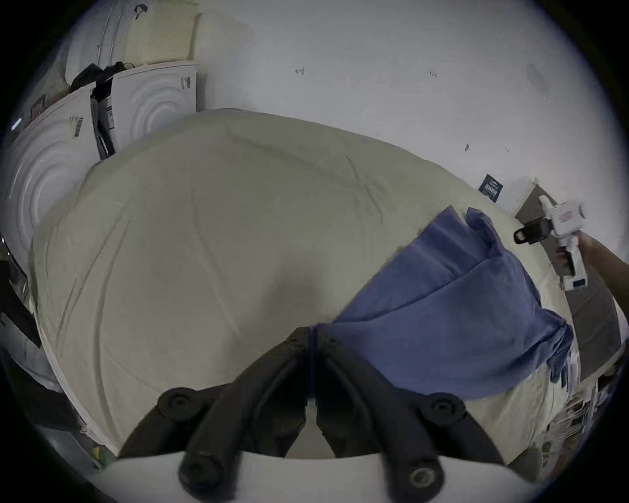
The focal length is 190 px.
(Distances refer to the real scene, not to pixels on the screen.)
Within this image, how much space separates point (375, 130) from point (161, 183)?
0.95 meters

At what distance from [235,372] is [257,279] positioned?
0.09 metres

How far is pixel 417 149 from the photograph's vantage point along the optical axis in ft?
2.62

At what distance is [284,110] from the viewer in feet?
2.67

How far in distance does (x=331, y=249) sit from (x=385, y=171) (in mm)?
341

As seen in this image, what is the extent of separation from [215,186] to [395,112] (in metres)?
0.93

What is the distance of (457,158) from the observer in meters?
0.75

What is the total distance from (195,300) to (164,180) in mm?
254

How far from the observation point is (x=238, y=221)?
212 mm

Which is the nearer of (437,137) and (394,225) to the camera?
(394,225)

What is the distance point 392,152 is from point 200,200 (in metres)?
0.71

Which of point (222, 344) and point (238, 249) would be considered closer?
point (222, 344)

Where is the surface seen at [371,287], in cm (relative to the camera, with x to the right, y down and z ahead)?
(6.0, 3.7, 18.9)

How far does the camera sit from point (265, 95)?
762 millimetres

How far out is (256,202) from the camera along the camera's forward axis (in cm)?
24.0

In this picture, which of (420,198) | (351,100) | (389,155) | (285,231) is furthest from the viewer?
(351,100)

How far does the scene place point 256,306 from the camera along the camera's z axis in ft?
0.50

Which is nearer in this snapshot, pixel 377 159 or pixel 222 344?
pixel 222 344

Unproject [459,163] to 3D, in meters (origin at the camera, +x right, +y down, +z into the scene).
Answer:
(0.822, -0.504, 0.768)

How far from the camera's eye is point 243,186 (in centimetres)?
26.1

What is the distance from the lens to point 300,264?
0.626 feet

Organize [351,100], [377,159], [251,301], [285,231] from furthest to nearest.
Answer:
[351,100]
[377,159]
[285,231]
[251,301]

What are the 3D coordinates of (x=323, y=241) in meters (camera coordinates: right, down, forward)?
(0.010, -0.012, 0.217)
